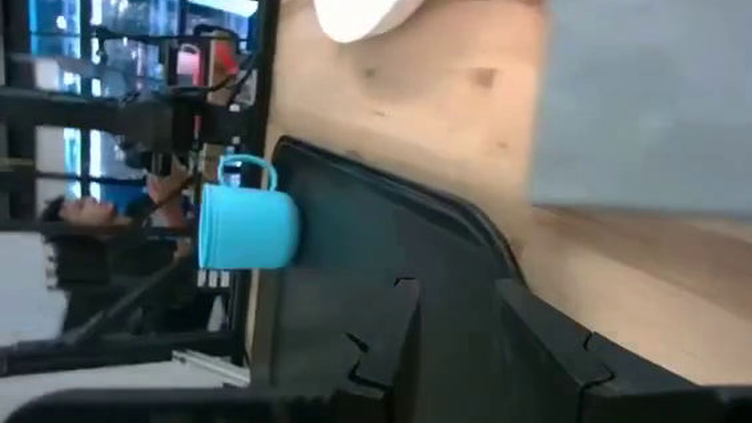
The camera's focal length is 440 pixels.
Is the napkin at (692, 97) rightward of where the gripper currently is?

yes

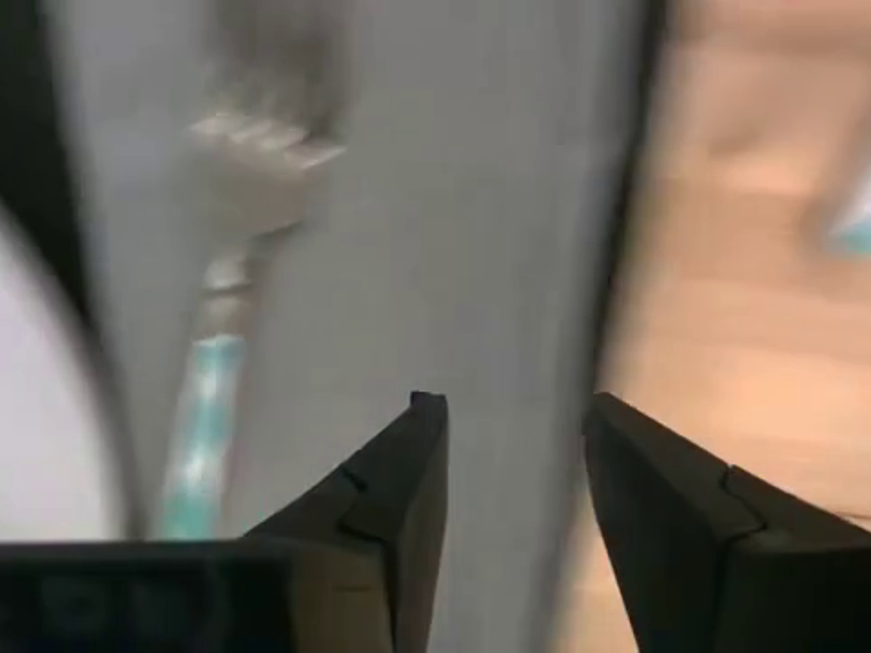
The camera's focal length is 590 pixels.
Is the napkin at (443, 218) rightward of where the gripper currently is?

no

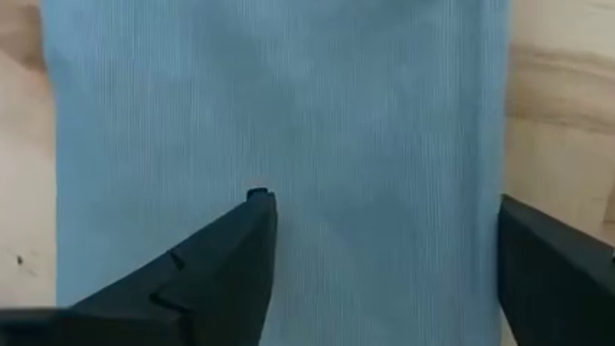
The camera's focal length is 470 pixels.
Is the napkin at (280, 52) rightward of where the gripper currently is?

no

